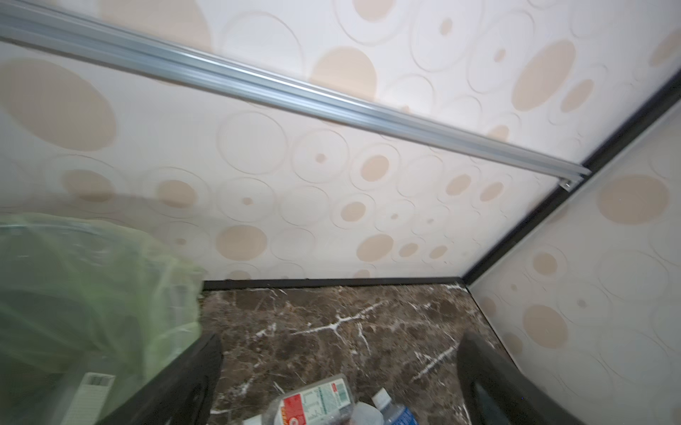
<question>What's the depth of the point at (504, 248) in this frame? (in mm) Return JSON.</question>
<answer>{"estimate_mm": 748}</answer>
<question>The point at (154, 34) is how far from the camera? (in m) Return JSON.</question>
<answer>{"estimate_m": 0.262}</answer>
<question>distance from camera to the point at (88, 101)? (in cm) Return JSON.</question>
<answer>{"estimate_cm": 29.0}</answer>
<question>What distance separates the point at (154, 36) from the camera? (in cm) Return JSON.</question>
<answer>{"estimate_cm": 26.1}</answer>
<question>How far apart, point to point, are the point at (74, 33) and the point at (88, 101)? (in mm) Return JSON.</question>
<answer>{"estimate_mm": 83}</answer>
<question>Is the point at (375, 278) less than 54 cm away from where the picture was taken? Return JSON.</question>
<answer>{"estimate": false}</answer>
